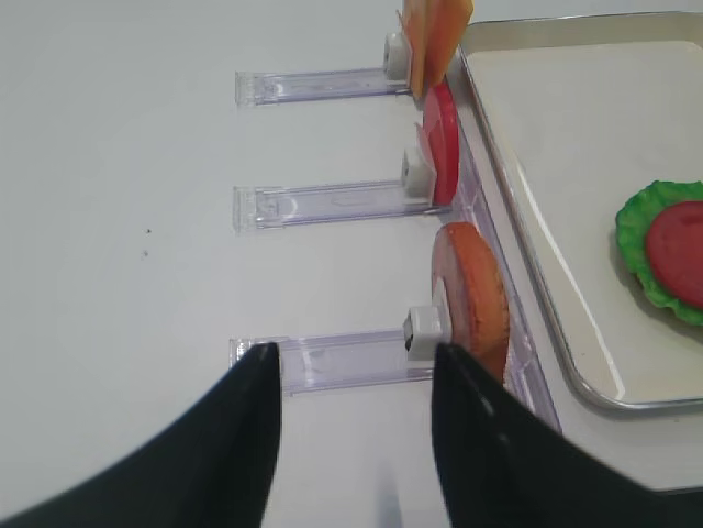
**Compute the depth of the surface at (615,44) in camera coordinates. (in centimetres)**
50.7cm.

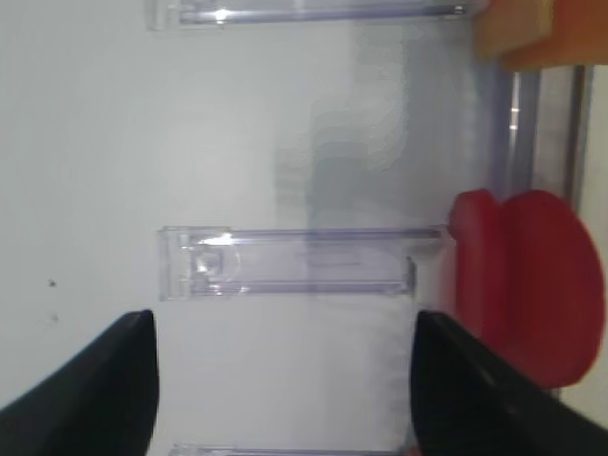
**Compute the depth of the tomato slices located at (530,284) in camera coordinates. (in centimetres)**
21.5cm.

